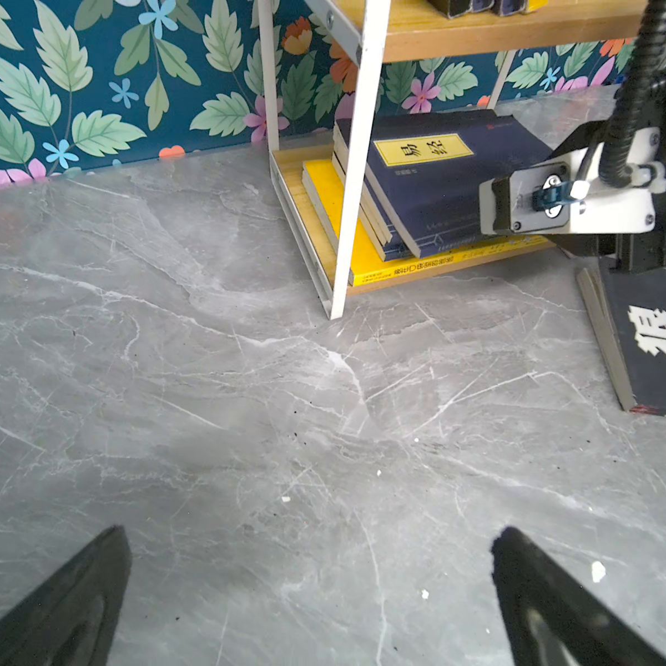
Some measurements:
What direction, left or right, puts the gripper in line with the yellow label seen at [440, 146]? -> right
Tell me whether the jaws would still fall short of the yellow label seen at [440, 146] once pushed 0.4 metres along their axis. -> no
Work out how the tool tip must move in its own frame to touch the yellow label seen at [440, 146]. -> 0.112 metres right, then 0.079 metres up, then 0.311 metres forward
